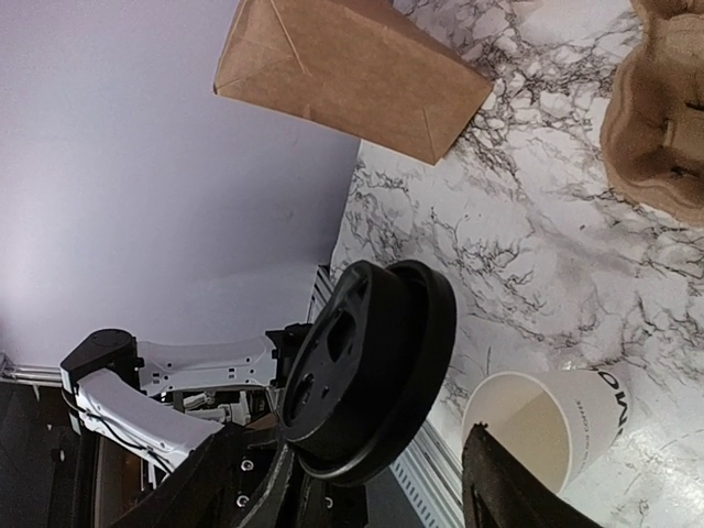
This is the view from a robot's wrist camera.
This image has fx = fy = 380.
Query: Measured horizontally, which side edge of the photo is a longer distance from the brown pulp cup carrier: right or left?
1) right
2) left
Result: 2
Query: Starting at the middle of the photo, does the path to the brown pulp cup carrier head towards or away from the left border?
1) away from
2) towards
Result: 1
